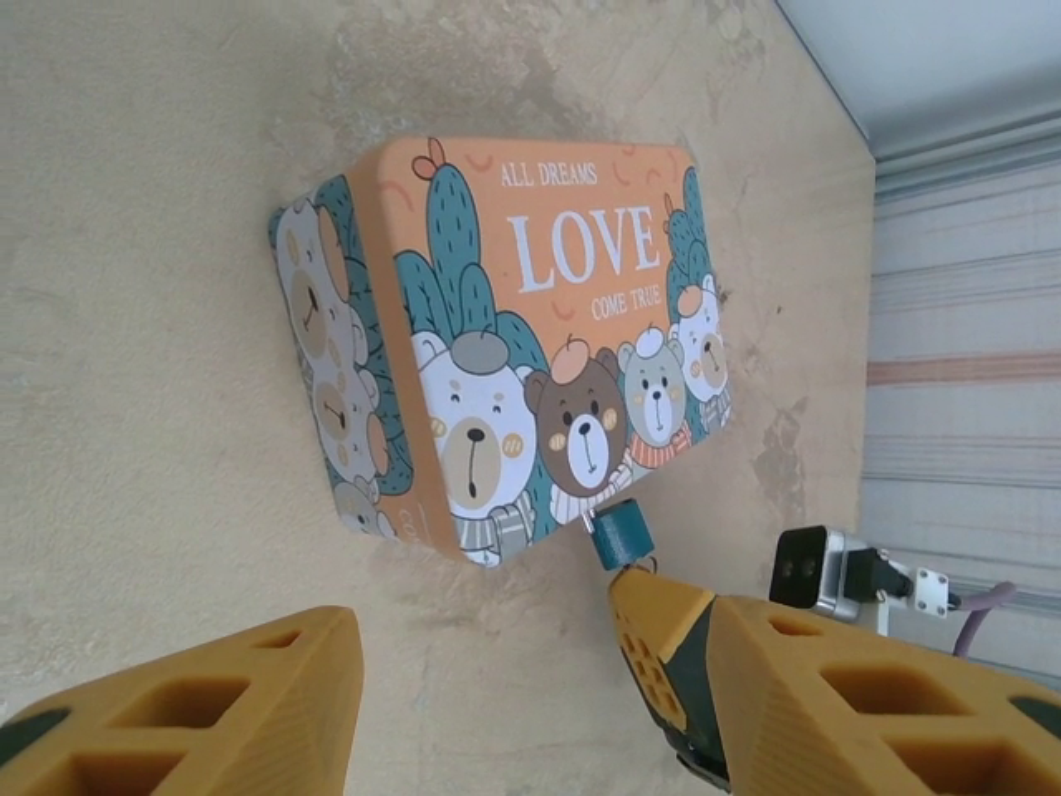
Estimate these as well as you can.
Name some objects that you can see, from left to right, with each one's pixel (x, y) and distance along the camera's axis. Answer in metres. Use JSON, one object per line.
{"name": "orange bear print box", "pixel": [496, 339], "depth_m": 0.201}
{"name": "striped curtain", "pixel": [962, 466], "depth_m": 0.657}

